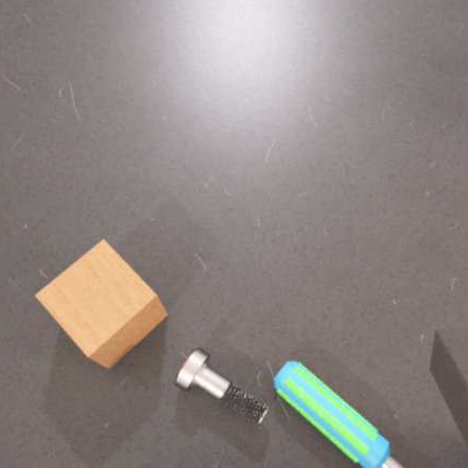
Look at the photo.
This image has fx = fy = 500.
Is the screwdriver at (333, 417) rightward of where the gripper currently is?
Yep.
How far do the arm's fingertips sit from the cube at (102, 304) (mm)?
That's about 158 mm.
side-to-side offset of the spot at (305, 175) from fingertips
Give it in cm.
4.0 cm to the right, more or less.
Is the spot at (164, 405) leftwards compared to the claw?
Yep.
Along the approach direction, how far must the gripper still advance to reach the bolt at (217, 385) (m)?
Something like 0.120 m.
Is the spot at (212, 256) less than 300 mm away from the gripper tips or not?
Yep.
